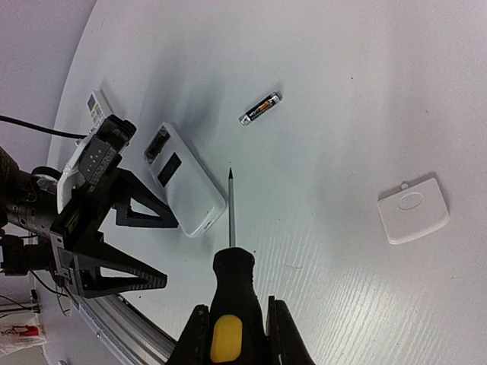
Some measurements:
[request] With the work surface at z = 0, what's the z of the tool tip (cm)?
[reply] 12.0cm.
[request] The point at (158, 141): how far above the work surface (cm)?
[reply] 1.6cm.
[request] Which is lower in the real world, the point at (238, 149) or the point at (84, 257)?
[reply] The point at (238, 149).
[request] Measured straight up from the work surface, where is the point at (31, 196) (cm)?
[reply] 14.8cm.
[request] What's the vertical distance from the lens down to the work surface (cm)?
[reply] 20.2cm.
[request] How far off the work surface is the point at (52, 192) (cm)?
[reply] 12.9cm.
